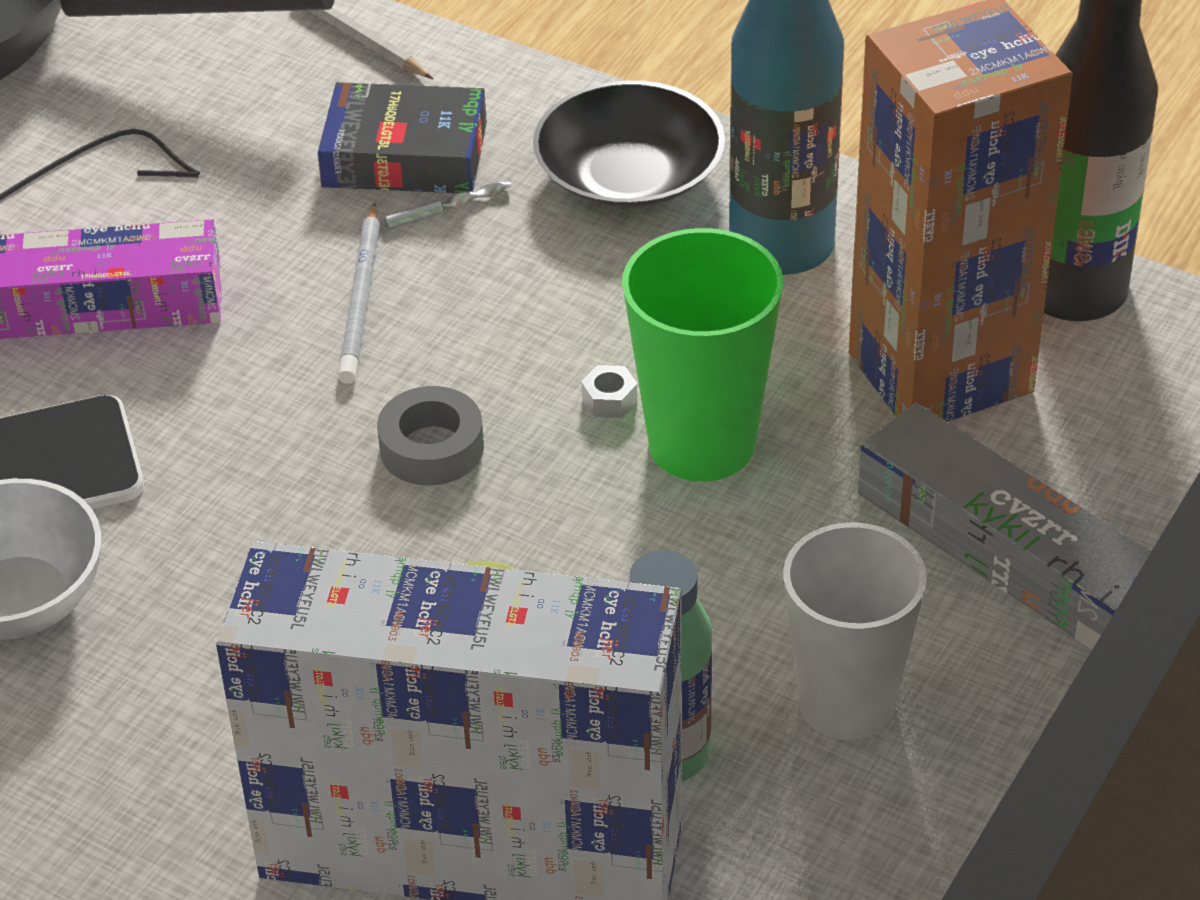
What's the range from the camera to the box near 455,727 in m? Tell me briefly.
About 1.17 meters.
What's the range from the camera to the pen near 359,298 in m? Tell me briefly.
About 1.54 meters.
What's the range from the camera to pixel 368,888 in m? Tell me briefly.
About 1.26 meters.
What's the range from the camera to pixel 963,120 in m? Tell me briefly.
About 1.32 meters.
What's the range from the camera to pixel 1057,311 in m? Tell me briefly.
About 1.52 meters.
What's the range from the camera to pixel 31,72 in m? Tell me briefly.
About 1.70 meters.
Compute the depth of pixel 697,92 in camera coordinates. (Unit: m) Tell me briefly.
I'd say 3.03 meters.
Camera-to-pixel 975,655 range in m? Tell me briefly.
Approximately 1.36 meters.
